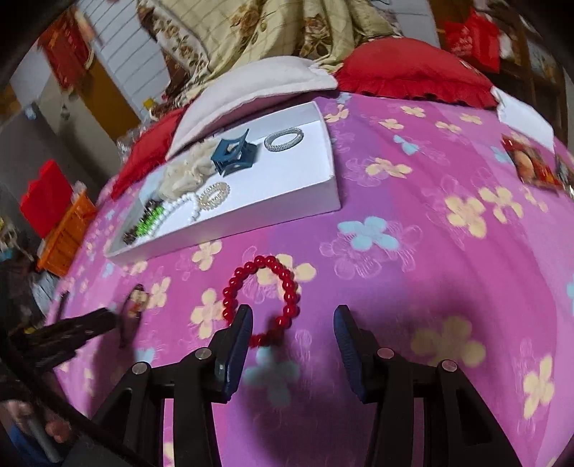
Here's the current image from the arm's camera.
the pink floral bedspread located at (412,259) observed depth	131 mm
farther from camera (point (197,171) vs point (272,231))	point (197,171)
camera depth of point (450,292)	109 mm
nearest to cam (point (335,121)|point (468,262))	point (468,262)
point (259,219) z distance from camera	188 mm
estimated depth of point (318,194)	162 mm
